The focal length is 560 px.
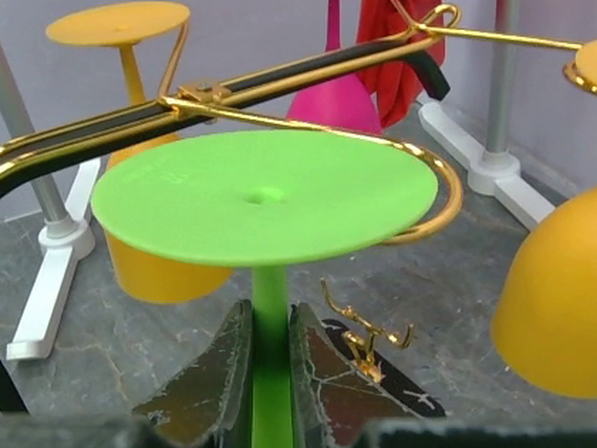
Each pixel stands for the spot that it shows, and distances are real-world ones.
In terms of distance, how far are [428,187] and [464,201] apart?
55.8cm

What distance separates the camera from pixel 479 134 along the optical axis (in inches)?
29.21

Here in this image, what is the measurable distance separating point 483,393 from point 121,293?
1.166 feet

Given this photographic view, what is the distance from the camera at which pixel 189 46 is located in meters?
0.754

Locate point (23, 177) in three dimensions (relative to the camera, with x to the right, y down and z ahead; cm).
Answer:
(-10.1, -1.7, 20.2)

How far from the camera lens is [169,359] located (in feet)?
1.581

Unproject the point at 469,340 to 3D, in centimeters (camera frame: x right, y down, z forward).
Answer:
(14.7, 10.1, 47.8)

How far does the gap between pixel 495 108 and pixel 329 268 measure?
0.253m

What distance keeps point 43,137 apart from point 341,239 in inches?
6.23

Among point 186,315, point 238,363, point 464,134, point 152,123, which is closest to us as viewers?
point 238,363

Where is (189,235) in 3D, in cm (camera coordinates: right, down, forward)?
(-2.0, 0.2, 10.4)

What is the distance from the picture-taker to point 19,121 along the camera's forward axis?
53.1 cm

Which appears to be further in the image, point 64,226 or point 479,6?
point 479,6

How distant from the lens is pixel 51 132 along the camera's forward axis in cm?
21.4

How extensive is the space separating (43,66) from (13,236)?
0.709 ft

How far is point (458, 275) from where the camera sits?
547 mm

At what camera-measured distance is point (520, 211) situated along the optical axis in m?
0.603

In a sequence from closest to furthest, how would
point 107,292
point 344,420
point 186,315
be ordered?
point 344,420, point 186,315, point 107,292

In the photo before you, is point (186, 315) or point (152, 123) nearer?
point (152, 123)

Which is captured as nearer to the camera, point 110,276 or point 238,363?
point 238,363

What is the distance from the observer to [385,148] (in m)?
0.136

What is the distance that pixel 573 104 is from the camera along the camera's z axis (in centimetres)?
61.5

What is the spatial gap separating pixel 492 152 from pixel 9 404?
1.835 ft
